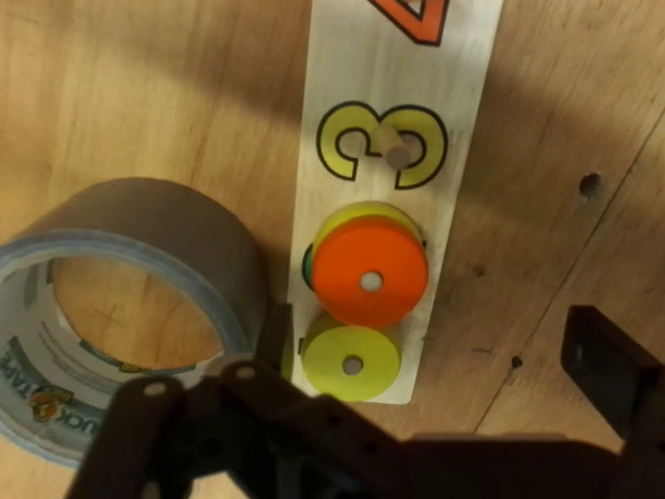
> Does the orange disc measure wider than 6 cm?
no
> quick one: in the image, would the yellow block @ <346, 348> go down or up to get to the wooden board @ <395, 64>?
up
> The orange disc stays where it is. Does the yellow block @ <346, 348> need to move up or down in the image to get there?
up
